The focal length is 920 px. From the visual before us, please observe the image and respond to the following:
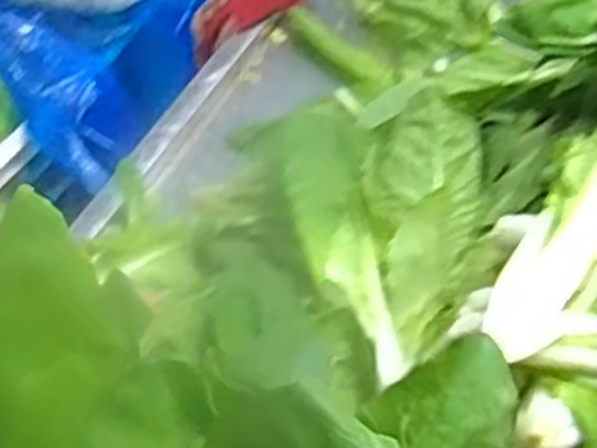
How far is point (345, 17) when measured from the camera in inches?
30.40

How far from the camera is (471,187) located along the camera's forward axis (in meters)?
0.573

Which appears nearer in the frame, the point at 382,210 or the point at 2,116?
the point at 382,210

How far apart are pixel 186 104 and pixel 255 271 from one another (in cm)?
21.9

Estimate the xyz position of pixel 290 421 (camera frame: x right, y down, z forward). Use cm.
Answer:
(-0.2, 4.2, 19.8)

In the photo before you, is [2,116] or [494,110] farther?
[2,116]

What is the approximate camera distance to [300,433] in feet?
0.648

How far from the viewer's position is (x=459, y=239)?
0.560 m

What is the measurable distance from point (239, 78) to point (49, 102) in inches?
7.46

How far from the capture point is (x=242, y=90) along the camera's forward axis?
0.718 m

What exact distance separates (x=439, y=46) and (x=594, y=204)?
321mm

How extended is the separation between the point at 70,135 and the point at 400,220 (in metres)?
0.359

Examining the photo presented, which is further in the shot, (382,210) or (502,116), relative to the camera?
(502,116)

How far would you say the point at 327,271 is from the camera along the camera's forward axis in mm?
513

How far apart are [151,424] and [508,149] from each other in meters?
0.430

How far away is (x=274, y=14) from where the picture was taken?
2.426 feet

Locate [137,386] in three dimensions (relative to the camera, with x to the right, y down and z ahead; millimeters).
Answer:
(-39, 39, 224)

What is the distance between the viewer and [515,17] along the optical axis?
0.575m

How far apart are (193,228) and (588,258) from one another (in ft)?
0.902

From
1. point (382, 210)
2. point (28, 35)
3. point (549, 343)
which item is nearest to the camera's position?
point (549, 343)

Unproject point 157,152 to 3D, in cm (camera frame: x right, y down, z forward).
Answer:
(-10.2, -5.2, 65.7)

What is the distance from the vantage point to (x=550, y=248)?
41.3cm

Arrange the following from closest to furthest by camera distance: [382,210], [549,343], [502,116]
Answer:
[549,343], [382,210], [502,116]
